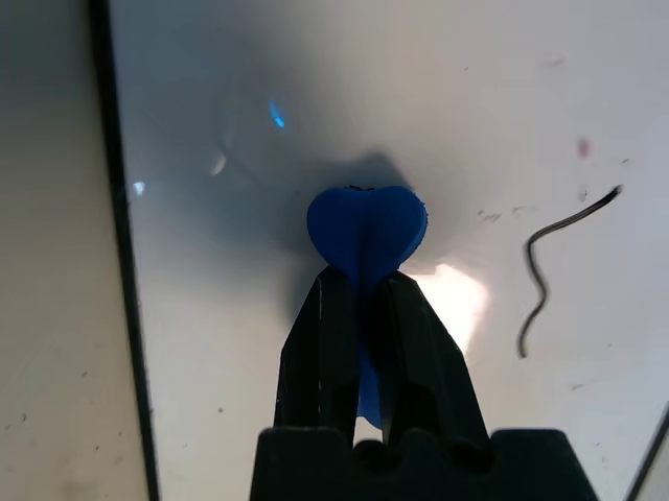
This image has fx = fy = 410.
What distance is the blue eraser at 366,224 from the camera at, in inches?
4.4 inches

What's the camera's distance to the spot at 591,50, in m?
0.110 metres

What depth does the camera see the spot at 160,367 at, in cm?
13.6 centimetres

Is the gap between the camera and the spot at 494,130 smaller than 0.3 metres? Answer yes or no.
yes

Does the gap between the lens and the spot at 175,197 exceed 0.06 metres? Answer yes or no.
yes

